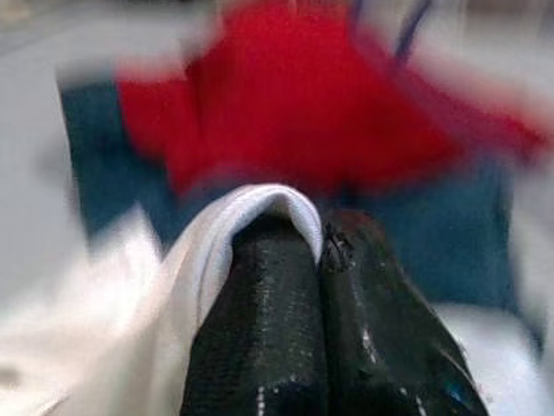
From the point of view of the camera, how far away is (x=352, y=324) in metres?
0.064

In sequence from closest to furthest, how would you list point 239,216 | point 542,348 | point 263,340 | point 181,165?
point 263,340
point 239,216
point 542,348
point 181,165

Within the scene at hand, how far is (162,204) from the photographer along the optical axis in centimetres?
33.1

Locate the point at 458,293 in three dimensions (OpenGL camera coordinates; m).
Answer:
(0.097, -0.046, -0.297)

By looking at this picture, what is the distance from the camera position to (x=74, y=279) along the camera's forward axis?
28.9 cm

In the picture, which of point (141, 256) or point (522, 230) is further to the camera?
point (522, 230)

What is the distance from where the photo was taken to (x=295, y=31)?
0.377m

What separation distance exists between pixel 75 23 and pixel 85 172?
1.805 feet

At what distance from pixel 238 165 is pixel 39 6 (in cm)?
79.0

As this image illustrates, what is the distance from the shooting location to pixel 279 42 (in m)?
0.365

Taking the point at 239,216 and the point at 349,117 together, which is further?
the point at 349,117

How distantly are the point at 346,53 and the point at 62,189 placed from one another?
9.22 inches

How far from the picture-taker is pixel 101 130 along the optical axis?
0.371 metres

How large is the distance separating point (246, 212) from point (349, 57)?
0.298 m

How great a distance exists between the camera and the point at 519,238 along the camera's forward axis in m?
0.353

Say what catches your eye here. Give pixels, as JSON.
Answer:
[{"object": "white cloth", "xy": [97, 389]}]

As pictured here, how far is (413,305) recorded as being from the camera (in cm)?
6.9

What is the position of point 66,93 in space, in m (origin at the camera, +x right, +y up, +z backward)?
(-0.149, 0.081, -0.380)
